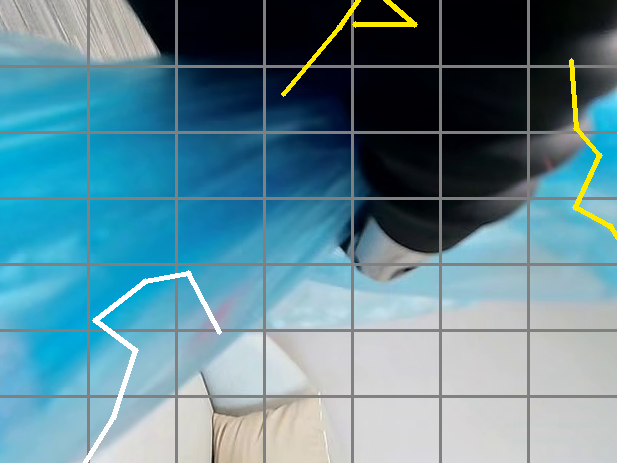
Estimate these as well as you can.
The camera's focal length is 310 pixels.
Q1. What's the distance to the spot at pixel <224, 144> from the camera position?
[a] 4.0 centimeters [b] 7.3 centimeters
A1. b

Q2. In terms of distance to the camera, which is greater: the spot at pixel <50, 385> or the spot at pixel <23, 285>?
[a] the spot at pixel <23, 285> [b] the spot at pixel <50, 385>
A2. b

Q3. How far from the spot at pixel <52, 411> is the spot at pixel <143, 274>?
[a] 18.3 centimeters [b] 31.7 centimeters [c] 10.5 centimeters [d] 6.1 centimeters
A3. c

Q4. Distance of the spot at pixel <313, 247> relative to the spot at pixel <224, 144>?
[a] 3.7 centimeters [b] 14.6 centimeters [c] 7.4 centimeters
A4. a

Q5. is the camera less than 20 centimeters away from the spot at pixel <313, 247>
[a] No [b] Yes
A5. b

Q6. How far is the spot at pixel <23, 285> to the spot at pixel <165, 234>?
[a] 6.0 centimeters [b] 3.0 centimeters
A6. b

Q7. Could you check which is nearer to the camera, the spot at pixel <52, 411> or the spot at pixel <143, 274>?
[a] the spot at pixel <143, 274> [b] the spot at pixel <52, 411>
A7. a

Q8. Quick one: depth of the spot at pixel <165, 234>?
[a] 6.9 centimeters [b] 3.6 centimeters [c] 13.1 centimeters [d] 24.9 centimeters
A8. a

